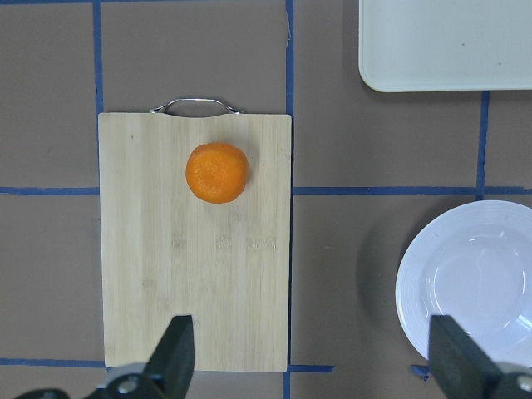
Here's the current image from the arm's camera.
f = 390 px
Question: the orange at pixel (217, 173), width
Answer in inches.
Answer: 2.7

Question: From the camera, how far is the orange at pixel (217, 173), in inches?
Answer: 16.3

